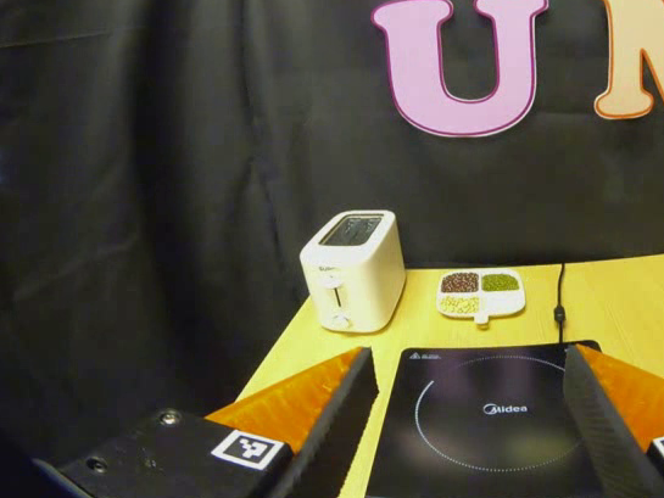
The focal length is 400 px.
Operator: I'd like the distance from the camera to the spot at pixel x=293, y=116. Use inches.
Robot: 28.0 inches.
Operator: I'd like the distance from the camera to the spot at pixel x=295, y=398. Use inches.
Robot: 4.7 inches.
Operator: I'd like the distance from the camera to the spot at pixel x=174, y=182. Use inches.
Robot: 26.8 inches.
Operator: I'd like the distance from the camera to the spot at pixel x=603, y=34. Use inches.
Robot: 16.2 inches.
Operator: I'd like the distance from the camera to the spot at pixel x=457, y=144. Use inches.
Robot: 24.4 inches.
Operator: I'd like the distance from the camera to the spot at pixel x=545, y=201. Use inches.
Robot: 24.1 inches.
